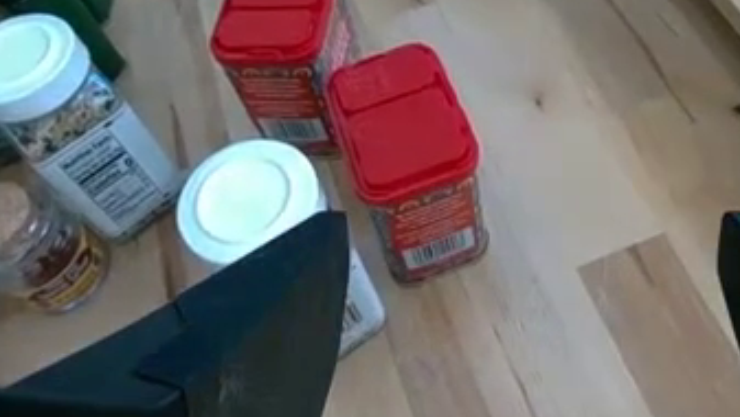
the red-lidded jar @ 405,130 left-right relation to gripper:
left
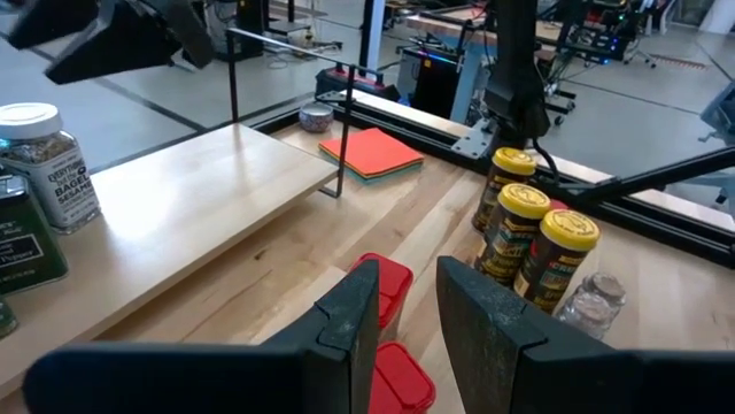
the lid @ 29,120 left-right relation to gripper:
left
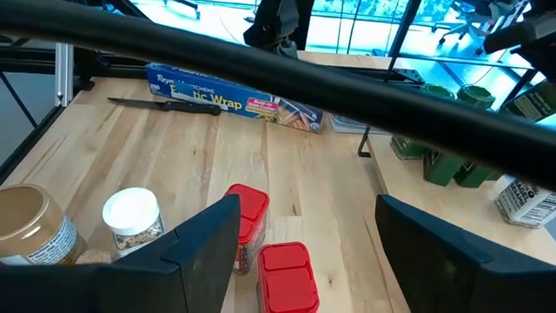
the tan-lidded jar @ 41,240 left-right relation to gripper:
left
